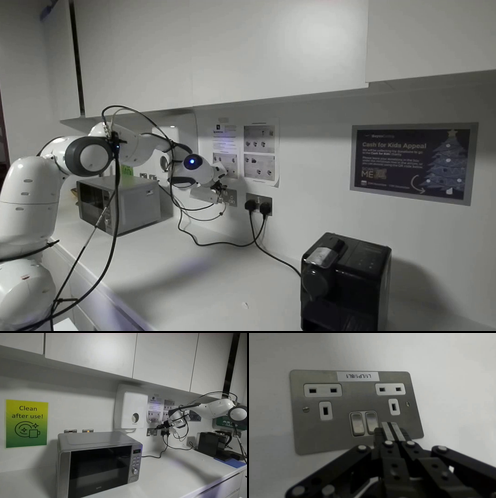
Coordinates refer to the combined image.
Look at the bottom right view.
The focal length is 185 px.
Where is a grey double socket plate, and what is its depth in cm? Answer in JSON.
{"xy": [312, 434], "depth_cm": 17.8}
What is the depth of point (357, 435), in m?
0.192
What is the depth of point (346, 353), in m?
0.215
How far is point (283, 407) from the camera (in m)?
0.178
